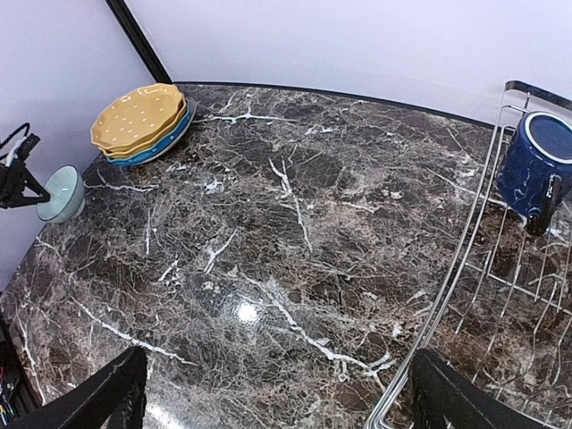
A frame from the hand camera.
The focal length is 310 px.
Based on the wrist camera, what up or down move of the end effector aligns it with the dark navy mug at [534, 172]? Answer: 3 centimeters up
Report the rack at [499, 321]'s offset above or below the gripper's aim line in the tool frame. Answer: 11 centimeters down
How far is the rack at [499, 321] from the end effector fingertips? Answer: about 27 centimeters
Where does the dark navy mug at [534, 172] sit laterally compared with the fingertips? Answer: 24 centimeters right
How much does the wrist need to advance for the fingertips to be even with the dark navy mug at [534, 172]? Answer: about 15 centimeters
